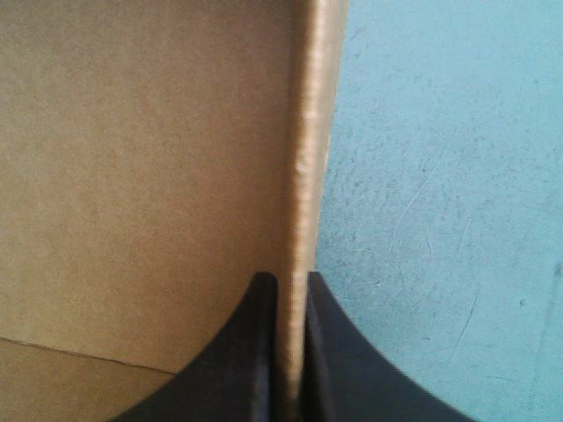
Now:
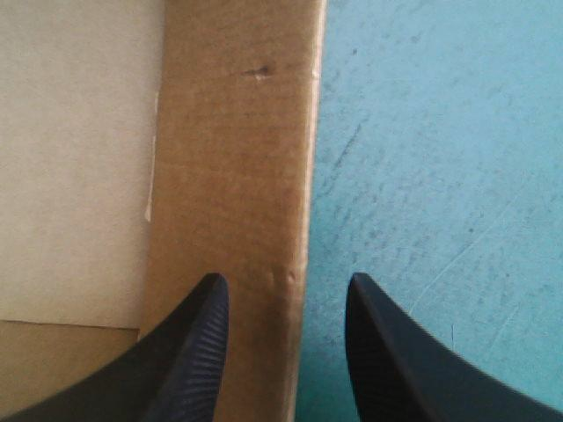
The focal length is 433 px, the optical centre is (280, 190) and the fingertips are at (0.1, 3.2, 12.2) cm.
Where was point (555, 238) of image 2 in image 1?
[485, 167]
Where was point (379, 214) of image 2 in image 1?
[358, 170]
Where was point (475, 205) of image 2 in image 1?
[422, 153]
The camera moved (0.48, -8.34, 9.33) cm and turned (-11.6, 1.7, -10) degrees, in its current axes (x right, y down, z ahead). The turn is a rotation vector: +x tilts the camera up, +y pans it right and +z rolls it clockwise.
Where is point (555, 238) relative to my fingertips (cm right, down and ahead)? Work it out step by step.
In image 1: (485, 167)
Lens distortion: small
Corrected for the turn = (485, 167) rotated by (11.6, -1.7, 10) degrees = (483, 114)
Shift in y = 114 - 238 = -124 px
Pixels from centre = 114 - 190 = -76 px
Depth = (focal length * move down - pixels from centre * move ahead) / shift = (433 * (-8.34) - (-76) * 9.33) / (-124) = (-3611.22 - (-709.08)) / (-124) = -2902.14 / (-124) = 23.4 cm
Right of the camera ~ 14.7 cm
Down from the camera ~ 2.6 cm
Offset = (right, down, depth) - fingertips = (14.7, 2.6, 23.4) - (0.1, 3.2, 12.2) = (14.6, -0.6, 11.2) cm
Is that point where the fingertips would close? no
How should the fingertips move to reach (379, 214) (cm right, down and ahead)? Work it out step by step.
In image 1: (358, 170)
Lens distortion: small
Corrected for the turn = (358, 170) rotated by (11.6, -1.7, 10) degrees = (357, 94)
Shift in y = 94 - 214 = -120 px
Pixels from centre = 94 - 190 = -96 px
Depth = (focal length * move down - pixels from centre * move ahead) / shift = (433 * (-8.34) - (-96) * 9.33) / (-120) = (-3611.22 - (-895.68)) / (-120) = -2715.54 / (-120) = 22.6 cm
Right of the camera = (x - centre x) * depth / focal length = (379 - 280) * 22.6 / 433 = 5.2 cm
Down from the camera = (y - centre y) * depth / focal length = (214 - 190) * 22.6 / 433 = 1.3 cm
Offset = (right, down, depth) - fingertips = (5.2, 1.3, 22.6) - (0.1, 3.2, 12.2) = (5.1, -1.9, 10.4) cm
Is that point where the fingertips would close? no
